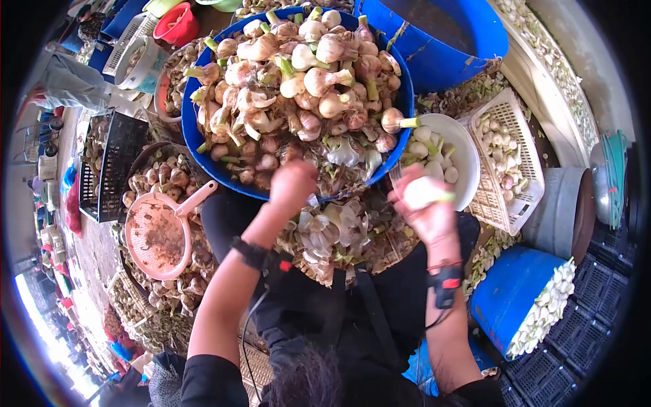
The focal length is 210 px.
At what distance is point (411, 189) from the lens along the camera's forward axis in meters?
0.30

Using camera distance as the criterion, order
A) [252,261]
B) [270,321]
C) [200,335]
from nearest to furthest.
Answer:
[200,335] < [252,261] < [270,321]

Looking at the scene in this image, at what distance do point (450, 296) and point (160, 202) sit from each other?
69.9 centimetres

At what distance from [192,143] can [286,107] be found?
0.28 metres

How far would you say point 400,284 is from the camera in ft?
1.41

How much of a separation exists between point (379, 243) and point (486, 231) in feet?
2.58

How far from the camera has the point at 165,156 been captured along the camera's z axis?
52.4 cm

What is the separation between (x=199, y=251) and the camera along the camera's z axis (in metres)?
0.51

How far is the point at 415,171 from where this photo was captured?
0.30 m

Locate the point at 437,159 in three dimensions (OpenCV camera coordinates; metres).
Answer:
(0.380, -0.124, 0.616)

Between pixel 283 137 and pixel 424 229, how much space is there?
38.9cm

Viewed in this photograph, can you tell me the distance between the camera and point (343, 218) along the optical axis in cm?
51.7

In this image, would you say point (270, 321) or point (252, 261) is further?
point (270, 321)

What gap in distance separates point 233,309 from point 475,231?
21.37 inches

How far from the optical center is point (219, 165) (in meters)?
0.50

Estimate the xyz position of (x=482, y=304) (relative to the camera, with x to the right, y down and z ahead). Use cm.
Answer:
(87.7, 60.0, 78.5)

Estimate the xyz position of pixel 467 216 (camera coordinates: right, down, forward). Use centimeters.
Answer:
(37.7, 5.2, 45.4)

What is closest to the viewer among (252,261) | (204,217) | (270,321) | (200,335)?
(200,335)

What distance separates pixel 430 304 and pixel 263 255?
0.29 metres

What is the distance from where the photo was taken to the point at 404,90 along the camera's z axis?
44.4 cm

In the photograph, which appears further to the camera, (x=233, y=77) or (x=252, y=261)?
(x=233, y=77)

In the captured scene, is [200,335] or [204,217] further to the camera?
[204,217]

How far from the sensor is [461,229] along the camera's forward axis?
0.42 meters
